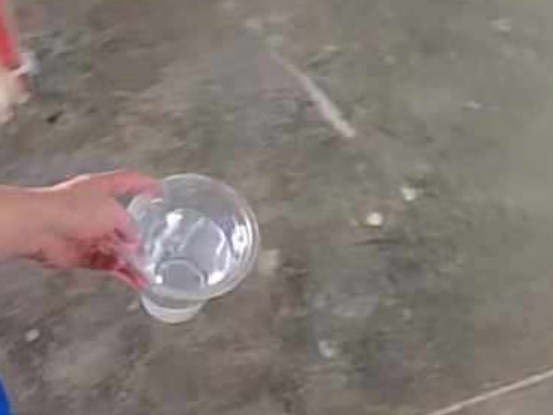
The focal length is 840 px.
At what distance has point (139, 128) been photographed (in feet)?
5.44

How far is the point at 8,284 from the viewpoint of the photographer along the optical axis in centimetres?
143.8

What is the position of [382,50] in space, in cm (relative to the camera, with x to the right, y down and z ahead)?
(22.0, -32.9, 180.8)

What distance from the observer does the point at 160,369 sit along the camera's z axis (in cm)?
143.1

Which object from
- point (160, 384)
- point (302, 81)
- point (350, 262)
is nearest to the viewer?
point (160, 384)

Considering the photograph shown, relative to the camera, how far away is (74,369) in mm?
1402

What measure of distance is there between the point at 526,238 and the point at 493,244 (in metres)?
0.07

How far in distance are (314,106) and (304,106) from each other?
0.069 ft

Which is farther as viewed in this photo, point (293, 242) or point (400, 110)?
point (400, 110)

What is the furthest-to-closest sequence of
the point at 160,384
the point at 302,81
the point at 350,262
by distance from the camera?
the point at 302,81
the point at 350,262
the point at 160,384

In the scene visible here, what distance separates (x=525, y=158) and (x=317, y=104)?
41.9cm

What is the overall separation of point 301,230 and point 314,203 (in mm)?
65

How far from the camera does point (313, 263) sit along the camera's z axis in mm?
1558

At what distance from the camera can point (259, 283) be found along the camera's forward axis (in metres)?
1.52

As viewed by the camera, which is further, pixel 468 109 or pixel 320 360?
pixel 468 109

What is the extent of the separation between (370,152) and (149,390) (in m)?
0.64

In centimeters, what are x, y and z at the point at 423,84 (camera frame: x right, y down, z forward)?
(29.9, -25.1, 177.8)

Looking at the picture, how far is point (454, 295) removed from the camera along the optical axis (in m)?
1.54

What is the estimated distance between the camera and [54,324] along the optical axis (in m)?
1.43

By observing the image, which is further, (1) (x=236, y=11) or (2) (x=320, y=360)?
(1) (x=236, y=11)

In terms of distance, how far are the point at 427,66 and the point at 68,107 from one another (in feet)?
2.46

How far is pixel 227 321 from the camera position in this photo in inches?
58.50

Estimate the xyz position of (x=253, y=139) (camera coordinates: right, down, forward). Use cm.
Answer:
(-4.7, -13.5, 166.7)
